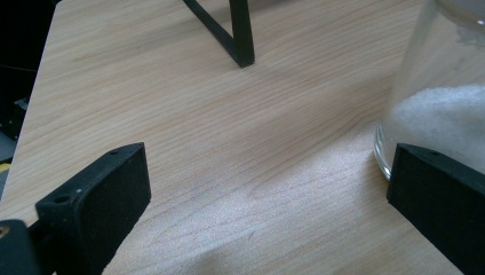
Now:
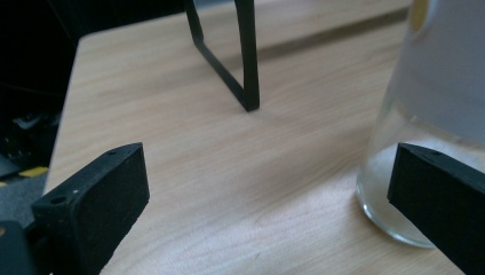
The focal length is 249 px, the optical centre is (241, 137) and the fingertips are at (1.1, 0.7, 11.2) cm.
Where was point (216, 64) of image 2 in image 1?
[205, 18]
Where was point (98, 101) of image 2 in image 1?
[74, 67]
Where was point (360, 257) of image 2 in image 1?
[381, 232]
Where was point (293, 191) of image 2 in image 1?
[295, 156]
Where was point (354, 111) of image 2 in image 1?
[369, 58]
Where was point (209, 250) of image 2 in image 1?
[194, 229]
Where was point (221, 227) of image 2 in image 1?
[208, 202]
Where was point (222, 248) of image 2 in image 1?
[209, 226]
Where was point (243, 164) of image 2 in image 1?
[235, 127]
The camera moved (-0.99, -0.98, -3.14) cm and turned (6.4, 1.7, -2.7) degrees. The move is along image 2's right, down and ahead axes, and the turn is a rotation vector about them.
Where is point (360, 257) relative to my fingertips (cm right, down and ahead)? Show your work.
In image 1: (381, 232)
Lens distortion: small
Corrected for the turn = (381, 232) rotated by (-6.4, -1.7, 2.7) degrees = (373, 270)
Parallax in x = 373 − 360 = 13 px
Pixels from centre = 373 − 241 = 132 px
Depth = (focal length × move right − pixels from centre × move ahead) ÷ parallax = (249 × (-0.99) − 132 × (-3.14)) ÷ 13 = (-246.51 − (-414.48)) ÷ 13 = 167.97 ÷ 13 = 12.9 cm
Right of the camera = (x − centre x) × depth ÷ focal length = (360 − 241) × 12.9 ÷ 249 = 6.2 cm
Down from the camera = (y − centre y) × depth ÷ focal length = (257 − 137) × 12.9 ÷ 249 = 6.2 cm
From the fingertips = (right, down, depth) − fingertips = (6.2, 6.2, 12.9) − (1.1, 0.7, 11.2) = (5.1, 5.5, 1.7) cm
Between the fingers? no
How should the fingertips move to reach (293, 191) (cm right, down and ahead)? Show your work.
In image 1: (295, 156)
Lens distortion: small
Corrected for the turn = (295, 156) rotated by (-6.4, -1.7, 2.7) degrees = (286, 187)
Parallax in x = 286 − 293 = -7 px, too small to triangulate
Estimated depth ≈ 16.7 cm
Right of the camera = (x − centre x) × depth ÷ focal length = (293 − 241) × 16.7 ÷ 249 = 3.5 cm
Down from the camera = (y − centre y) × depth ÷ focal length = (191 − 137) × 16.7 ÷ 249 = 3.6 cm
From the fingertips = (right, down, depth) − fingertips = (3.5, 3.6, 16.7) − (1.1, 0.7, 11.2) = (2.4, 2.9, 5.5) cm
Between the fingers? no
